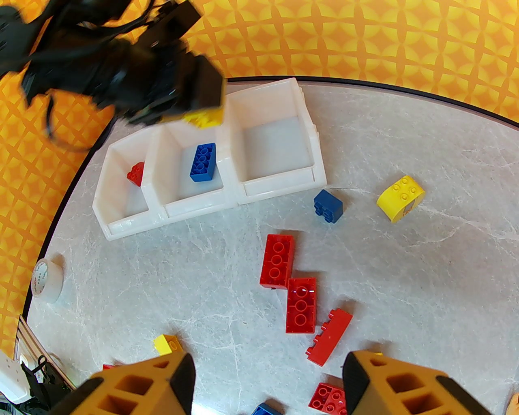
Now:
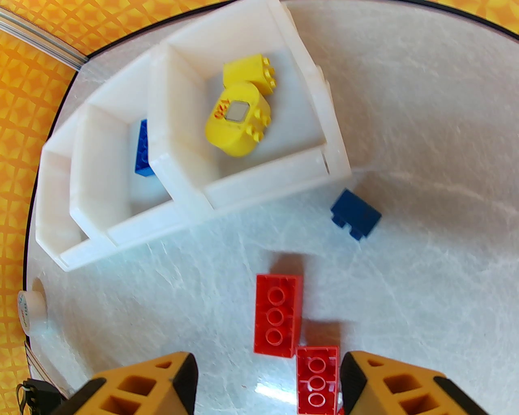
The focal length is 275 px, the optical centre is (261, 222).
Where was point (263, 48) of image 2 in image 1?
[283, 114]
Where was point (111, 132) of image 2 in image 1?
[172, 148]
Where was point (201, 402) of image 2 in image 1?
[206, 342]
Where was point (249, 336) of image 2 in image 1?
[255, 282]
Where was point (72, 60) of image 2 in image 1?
hidden
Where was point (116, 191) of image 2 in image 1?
[171, 186]
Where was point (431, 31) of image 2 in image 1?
[391, 108]
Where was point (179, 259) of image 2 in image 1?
[211, 234]
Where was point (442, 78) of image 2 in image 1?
[392, 137]
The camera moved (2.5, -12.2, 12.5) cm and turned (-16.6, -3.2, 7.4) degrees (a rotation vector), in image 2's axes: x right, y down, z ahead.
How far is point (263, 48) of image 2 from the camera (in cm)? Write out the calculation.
Match in image 1: (283, 114)
Lens distortion: too large to triangulate
Depth ~ 24.1 cm
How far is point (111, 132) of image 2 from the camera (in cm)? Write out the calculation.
Match in image 1: (172, 148)
Lens distortion: too large to triangulate
Depth ~ 27.2 cm
